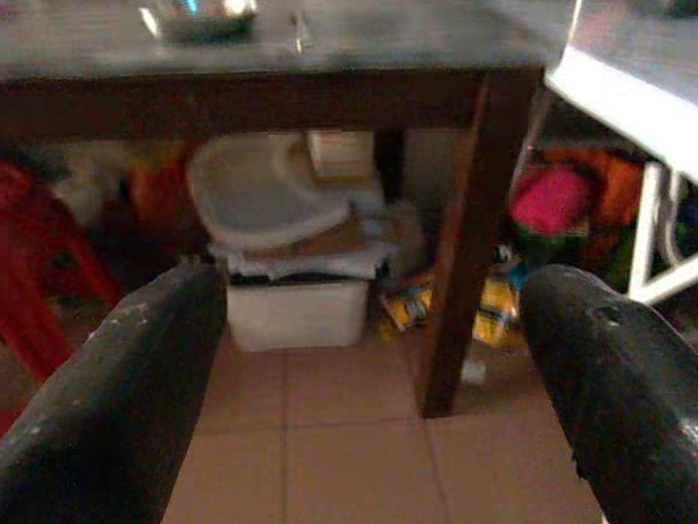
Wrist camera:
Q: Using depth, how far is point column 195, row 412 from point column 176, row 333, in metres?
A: Around 0.020 metres, point to point.
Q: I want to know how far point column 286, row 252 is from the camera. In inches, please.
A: 36.9 inches.
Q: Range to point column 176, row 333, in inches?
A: The camera is 2.9 inches from point column 176, row 333.
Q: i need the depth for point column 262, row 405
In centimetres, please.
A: Roughly 96.8 centimetres from the viewpoint.
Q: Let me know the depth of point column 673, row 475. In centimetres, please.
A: Estimated at 5.8 centimetres.
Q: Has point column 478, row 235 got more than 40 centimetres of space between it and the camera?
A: yep
